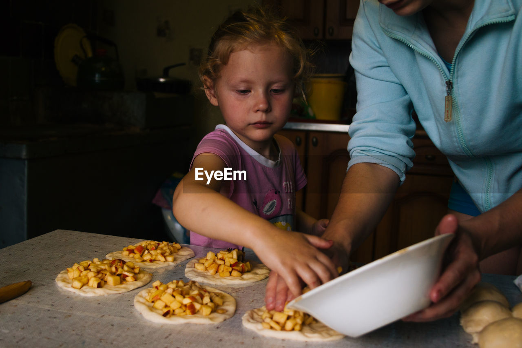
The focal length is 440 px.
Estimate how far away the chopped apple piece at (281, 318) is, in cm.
70.8
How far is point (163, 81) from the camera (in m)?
2.71
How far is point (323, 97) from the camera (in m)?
2.58
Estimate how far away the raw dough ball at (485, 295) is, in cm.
77.8
